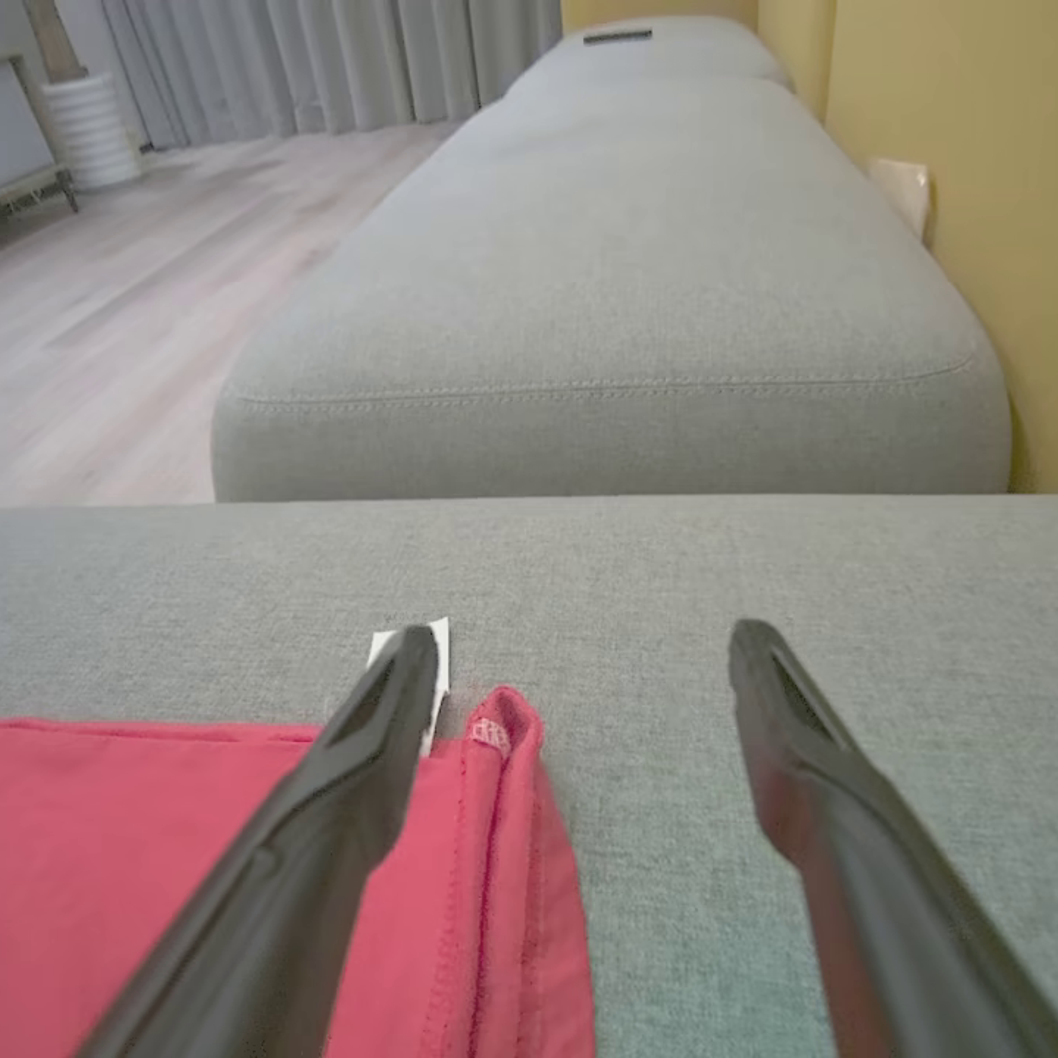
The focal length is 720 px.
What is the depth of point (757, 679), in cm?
9.4
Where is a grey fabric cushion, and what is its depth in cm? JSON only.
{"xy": [634, 310], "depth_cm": 48.3}
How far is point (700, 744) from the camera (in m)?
0.19
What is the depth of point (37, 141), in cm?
237.3
